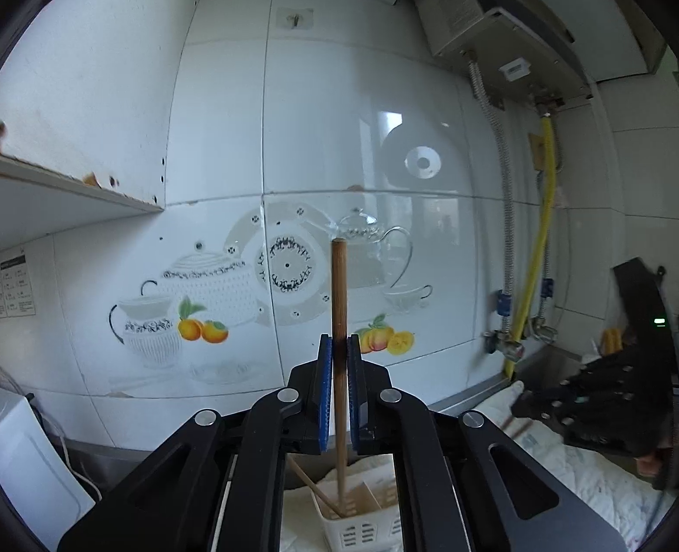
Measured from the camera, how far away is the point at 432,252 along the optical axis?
1.249 ft

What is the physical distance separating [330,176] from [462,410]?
0.456 meters

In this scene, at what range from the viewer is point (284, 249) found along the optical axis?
316 millimetres

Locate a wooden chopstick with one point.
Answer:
(338, 296)

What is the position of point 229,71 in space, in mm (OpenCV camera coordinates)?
(-147, -271, 256)

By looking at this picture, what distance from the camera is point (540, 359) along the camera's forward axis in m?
0.499

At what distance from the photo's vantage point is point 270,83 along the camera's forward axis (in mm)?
277

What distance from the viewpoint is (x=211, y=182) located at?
0.277 meters

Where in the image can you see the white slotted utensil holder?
(362,526)

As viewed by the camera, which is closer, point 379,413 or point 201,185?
point 379,413

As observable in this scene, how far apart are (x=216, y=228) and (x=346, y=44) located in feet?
1.102

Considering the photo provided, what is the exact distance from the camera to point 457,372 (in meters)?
0.434

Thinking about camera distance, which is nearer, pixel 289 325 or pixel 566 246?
pixel 289 325

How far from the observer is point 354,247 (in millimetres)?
342

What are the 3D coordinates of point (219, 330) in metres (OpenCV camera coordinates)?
(-0.149, 0.067, 0.303)

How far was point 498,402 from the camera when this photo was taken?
17.32 inches

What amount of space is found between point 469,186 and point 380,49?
27.3 cm

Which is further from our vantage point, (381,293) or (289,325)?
(381,293)

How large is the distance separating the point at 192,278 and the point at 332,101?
0.289 m
